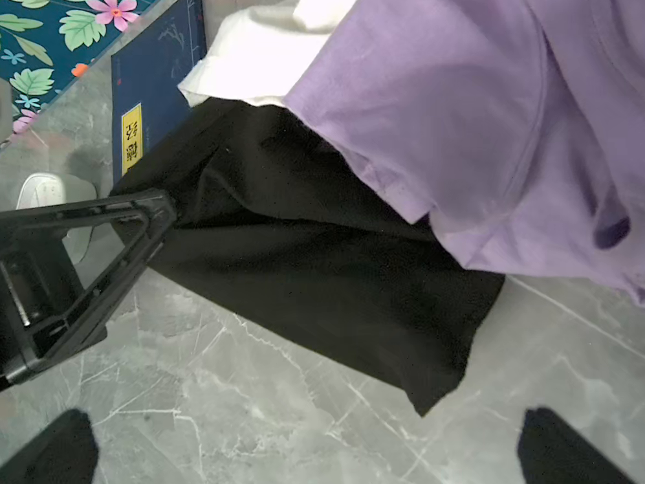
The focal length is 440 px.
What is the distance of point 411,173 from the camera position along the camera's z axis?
161 millimetres

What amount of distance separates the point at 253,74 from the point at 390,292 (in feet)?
0.394

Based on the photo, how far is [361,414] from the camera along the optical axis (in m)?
0.246

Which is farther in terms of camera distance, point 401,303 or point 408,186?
point 401,303

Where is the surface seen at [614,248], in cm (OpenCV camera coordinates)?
(9.7, 0.1, 15.2)

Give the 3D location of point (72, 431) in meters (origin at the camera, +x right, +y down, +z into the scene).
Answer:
(-0.049, 0.034, 0.089)

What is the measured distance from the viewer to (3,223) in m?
0.178

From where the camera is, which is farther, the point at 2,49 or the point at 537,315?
the point at 2,49

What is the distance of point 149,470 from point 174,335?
0.308 feet

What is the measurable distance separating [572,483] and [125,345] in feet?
1.245

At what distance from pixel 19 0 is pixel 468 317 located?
0.570 m

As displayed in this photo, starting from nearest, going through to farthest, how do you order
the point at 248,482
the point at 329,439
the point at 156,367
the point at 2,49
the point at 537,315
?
the point at 537,315 < the point at 329,439 < the point at 248,482 < the point at 156,367 < the point at 2,49

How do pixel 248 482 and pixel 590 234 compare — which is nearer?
pixel 590 234

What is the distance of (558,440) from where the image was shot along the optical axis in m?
0.089

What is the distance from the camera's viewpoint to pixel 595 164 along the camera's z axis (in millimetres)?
168

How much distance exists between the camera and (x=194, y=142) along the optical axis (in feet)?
0.862

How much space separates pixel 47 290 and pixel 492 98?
7.82 inches

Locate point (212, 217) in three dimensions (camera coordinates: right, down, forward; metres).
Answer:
(-0.067, -0.015, 0.264)

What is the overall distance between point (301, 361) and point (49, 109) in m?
0.554

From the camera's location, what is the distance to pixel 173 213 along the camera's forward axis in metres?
0.196

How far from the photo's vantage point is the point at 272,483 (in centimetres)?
27.8

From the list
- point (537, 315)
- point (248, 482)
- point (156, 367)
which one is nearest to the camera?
point (537, 315)

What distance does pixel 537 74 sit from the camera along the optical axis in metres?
0.164
